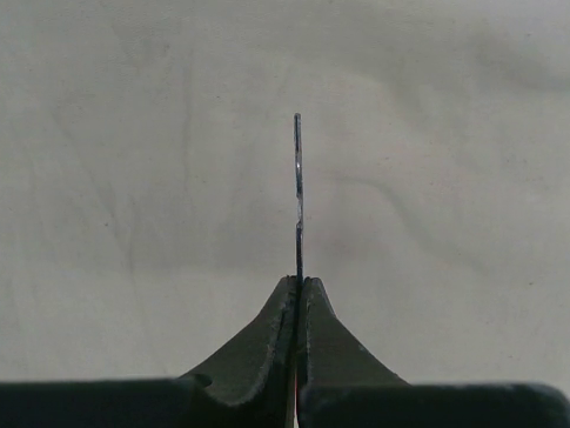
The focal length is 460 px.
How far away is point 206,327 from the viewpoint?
0.198 meters

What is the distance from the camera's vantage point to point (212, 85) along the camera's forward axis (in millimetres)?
157

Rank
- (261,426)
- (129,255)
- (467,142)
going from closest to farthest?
(261,426), (467,142), (129,255)

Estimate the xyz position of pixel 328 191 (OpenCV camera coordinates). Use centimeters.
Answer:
(1.6, -0.9, 17.0)

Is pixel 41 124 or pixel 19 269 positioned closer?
pixel 41 124

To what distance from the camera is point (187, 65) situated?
0.508ft

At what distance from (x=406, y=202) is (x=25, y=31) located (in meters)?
0.141

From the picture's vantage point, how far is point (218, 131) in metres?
0.163

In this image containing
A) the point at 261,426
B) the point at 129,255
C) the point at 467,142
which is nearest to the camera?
the point at 261,426

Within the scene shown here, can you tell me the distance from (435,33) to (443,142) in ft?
0.124

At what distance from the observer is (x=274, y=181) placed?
170 millimetres

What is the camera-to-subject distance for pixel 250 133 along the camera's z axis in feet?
0.535

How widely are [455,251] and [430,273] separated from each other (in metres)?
0.014

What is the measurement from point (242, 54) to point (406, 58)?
0.179 ft

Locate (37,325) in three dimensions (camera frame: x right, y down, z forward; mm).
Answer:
(-103, 46, 200)

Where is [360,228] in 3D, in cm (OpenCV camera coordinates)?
(2.9, 0.6, 17.6)

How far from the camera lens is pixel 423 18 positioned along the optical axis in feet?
0.475

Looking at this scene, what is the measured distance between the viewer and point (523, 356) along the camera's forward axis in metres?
0.198

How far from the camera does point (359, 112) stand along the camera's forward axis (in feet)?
0.518

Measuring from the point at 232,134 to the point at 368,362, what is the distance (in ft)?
0.343

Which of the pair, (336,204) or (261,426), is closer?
(261,426)

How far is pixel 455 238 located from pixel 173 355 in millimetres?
130
